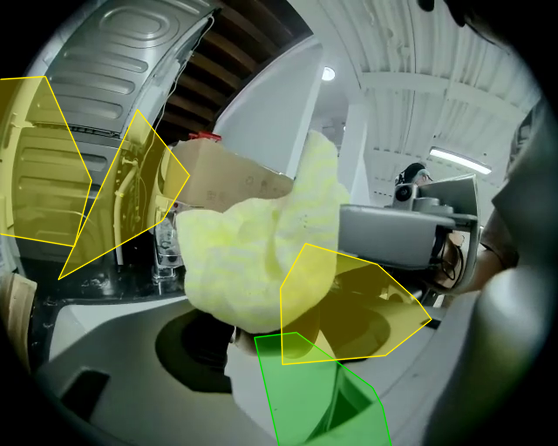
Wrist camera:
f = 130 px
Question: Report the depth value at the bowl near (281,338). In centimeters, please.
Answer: Looks like 5.4cm.

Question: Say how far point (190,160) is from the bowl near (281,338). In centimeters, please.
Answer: Close to 38.4cm.

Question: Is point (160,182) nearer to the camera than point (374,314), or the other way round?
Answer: Point (374,314) is closer.

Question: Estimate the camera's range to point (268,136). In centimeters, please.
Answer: I'd estimate 94.1cm.

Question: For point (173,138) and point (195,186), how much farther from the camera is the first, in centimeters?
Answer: 112.1cm farther.

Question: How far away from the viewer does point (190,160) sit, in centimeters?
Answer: Depth: 28.0cm.

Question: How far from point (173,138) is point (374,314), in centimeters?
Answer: They're about 241.7cm apart.

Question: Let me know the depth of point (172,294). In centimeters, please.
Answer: Looks like 19.6cm.

